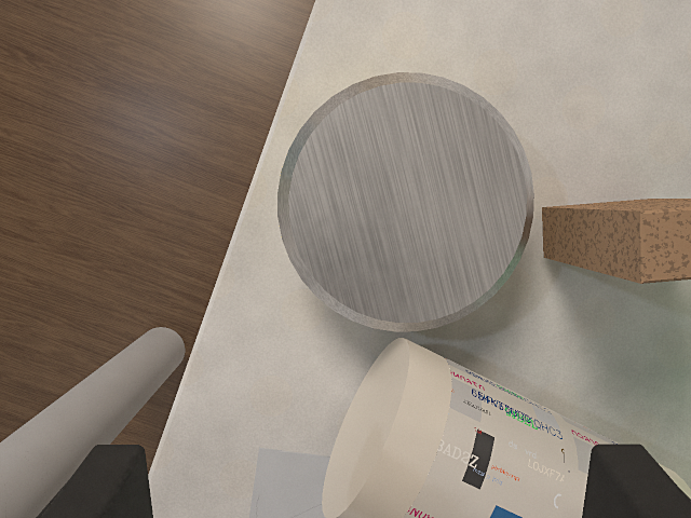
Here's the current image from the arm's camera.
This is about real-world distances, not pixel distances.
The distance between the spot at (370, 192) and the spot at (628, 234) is 0.08 metres.
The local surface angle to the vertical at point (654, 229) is 90 degrees.
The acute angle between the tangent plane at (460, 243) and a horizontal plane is 0 degrees.
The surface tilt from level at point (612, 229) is 90 degrees.
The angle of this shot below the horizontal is 83 degrees.
